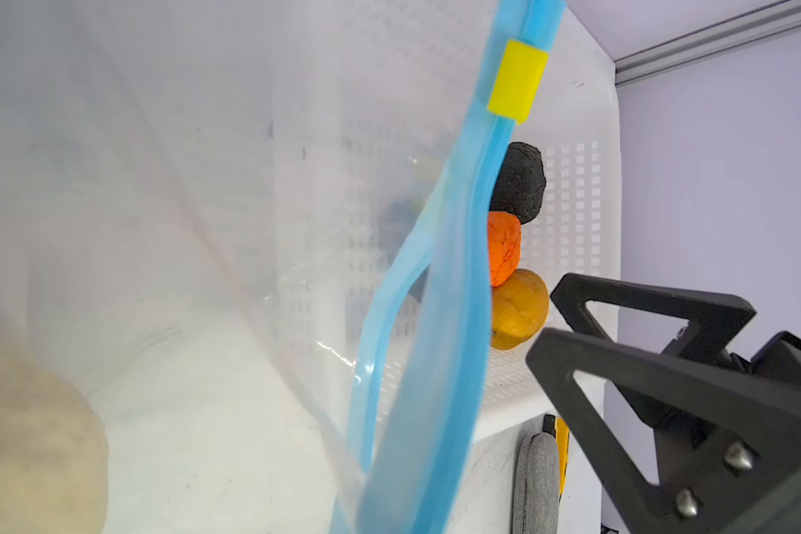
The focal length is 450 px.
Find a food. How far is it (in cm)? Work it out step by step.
Location: (518, 301)
Edge pixels: (519, 344), (521, 269)
Span in the image = sqrt((521 - 519)**2 + (344 - 269)**2) = 75 px
Actual span ~ 6.3 cm
Depth = focal length * actual span / span in the image = 450 * 6.3 / 75 = 37.8 cm
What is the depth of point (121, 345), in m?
0.222
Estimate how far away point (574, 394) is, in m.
0.154
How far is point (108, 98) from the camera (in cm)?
21.7
